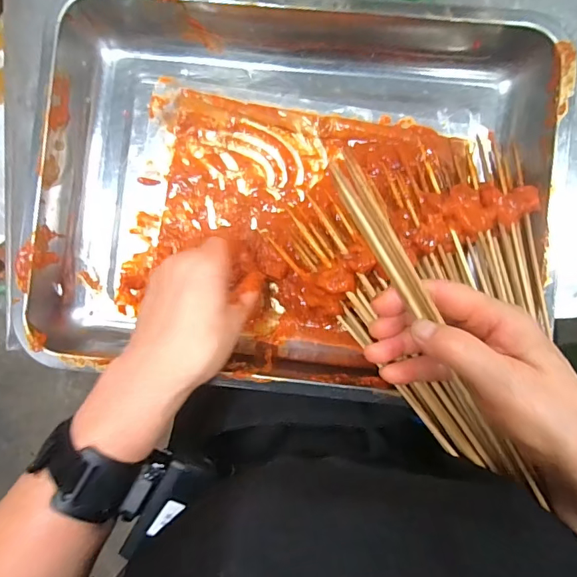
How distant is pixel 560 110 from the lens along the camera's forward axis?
0.315m

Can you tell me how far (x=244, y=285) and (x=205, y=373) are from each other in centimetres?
7.2

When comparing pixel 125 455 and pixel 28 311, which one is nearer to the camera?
pixel 125 455

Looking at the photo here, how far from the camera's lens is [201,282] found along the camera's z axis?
28.4 cm

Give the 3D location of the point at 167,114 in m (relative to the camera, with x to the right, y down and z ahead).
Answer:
(-0.100, -0.143, 0.358)

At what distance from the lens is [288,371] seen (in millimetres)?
332

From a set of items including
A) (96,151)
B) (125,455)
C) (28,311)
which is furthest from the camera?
(96,151)

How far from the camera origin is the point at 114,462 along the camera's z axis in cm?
25.1

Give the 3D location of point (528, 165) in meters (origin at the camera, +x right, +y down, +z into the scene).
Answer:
(0.181, -0.092, 0.331)

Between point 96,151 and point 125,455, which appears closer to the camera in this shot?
point 125,455

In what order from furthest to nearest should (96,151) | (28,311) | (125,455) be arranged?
(96,151) > (28,311) > (125,455)

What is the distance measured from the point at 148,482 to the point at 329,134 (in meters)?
0.287

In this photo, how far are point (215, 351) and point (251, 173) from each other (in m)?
0.162

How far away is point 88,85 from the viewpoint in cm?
35.2

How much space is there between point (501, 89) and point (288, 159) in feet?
0.588

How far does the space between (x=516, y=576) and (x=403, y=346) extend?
11.9 cm

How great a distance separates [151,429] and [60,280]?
16.2cm

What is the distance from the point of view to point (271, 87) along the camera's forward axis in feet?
1.197

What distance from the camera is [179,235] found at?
1.194 ft

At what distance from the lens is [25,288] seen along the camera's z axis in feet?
1.067

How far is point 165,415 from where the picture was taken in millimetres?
260

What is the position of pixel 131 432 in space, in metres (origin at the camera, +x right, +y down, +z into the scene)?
(-0.090, 0.082, 0.252)
